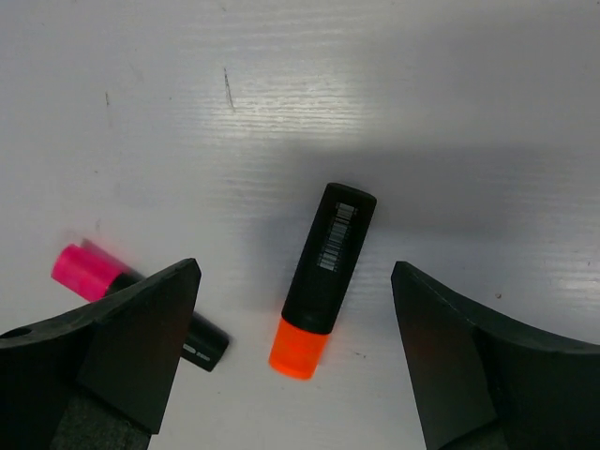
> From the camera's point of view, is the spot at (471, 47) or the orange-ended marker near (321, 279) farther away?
I'd go with the orange-ended marker near (321, 279).
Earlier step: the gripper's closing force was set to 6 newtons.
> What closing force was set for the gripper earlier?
6 newtons
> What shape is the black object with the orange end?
A short cylinder
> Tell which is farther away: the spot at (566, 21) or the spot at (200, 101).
The spot at (200, 101) is further away.
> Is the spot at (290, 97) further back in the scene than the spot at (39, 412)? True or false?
true
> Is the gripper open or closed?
The gripper is open, with a wide gap between its fingers.
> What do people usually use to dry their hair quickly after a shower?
A hair dryer
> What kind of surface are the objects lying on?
A plain, light grey surface with small scuffs
